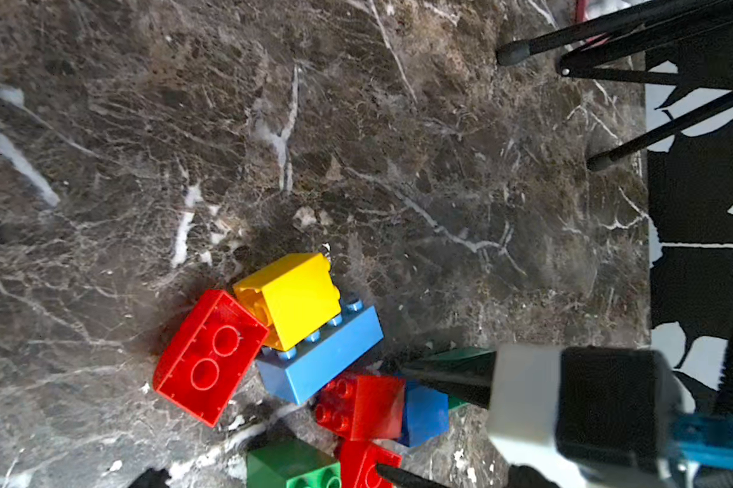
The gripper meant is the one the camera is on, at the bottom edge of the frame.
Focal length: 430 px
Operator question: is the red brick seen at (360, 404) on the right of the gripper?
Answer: yes
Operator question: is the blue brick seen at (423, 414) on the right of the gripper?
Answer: yes
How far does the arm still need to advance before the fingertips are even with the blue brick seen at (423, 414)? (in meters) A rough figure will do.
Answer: 0.13 meters
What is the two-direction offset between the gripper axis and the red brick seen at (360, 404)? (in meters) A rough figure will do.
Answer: 0.02 meters to the right, then 0.09 meters down
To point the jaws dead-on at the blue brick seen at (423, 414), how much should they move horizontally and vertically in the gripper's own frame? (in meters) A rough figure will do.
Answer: 0.06 meters to the right, then 0.12 meters down
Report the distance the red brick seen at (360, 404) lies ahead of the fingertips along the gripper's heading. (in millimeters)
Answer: 106 millimeters
